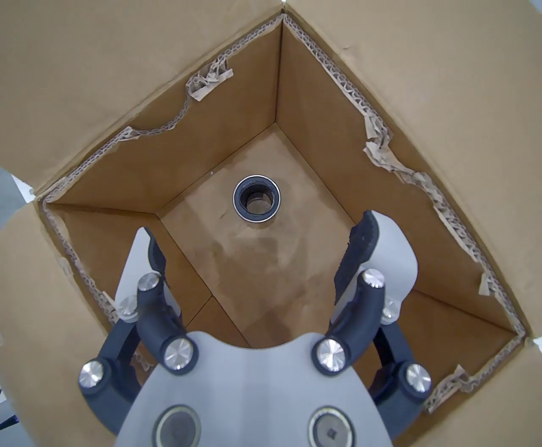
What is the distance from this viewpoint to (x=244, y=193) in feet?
0.72

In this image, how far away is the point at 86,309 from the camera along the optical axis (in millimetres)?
128

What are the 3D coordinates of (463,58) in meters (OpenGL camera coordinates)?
(0.124, 0.098, -0.109)

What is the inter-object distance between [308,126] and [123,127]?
0.544 feet

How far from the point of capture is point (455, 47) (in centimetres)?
11.0

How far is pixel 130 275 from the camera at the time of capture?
8.8 centimetres

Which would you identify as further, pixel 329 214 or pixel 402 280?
pixel 329 214

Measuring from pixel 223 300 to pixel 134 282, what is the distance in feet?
0.69

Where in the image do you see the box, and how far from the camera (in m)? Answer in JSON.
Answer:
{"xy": [322, 128], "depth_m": 0.190}

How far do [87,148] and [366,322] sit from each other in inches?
7.44

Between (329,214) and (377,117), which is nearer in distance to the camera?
(377,117)

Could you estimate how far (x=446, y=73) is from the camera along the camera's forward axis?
113 millimetres

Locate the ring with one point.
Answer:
[256,198]

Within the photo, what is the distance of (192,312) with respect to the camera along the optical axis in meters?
0.21

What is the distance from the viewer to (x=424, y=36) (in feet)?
0.37

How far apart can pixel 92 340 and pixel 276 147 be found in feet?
0.89

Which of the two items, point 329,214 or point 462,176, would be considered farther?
point 329,214

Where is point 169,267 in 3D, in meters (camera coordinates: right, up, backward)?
(-0.110, -0.059, -0.230)

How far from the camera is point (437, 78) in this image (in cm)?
11.5
